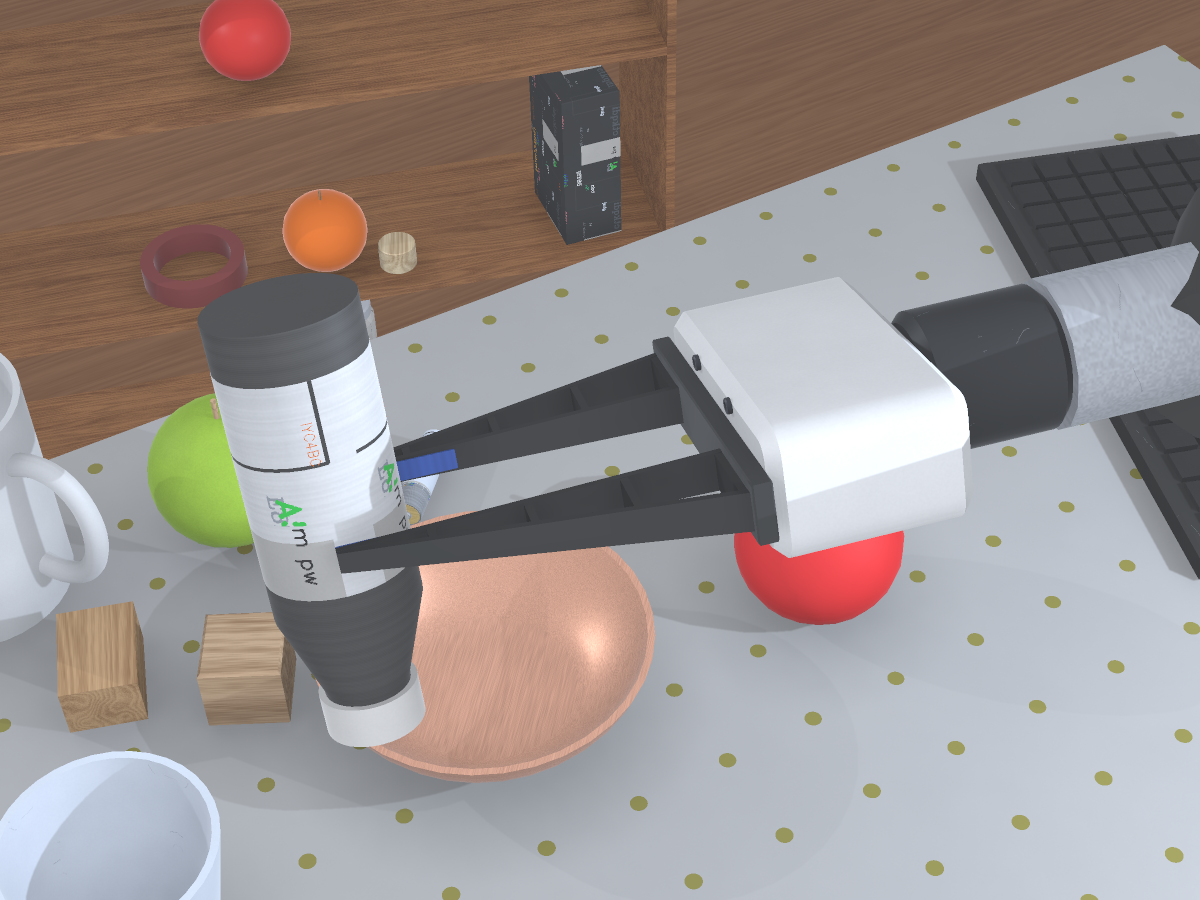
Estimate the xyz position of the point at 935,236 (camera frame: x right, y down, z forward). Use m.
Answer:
(0.180, -0.114, 1.038)

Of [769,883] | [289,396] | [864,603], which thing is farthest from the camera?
[864,603]

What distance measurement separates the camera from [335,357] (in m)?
0.516

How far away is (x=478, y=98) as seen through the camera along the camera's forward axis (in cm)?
256.7

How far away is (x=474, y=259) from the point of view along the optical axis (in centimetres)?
194.7

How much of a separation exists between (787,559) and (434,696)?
159 millimetres

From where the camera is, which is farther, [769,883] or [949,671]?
[949,671]

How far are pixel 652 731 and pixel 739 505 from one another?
0.994ft

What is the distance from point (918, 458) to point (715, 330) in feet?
0.285

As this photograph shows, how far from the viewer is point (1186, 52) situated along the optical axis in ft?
8.576

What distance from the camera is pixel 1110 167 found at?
1052 mm

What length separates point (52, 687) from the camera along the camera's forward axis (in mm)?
830

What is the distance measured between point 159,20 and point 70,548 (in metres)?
1.082

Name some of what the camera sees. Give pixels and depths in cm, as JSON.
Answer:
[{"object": "mug", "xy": [37, 520], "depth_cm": 83.1}, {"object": "bowl", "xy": [523, 661], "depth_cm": 83.0}]

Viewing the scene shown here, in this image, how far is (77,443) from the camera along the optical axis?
6.892 ft

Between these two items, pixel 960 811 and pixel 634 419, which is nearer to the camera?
pixel 634 419

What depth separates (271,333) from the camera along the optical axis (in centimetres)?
50.7

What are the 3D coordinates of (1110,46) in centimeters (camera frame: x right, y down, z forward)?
(69.2, -54.7, 262.7)
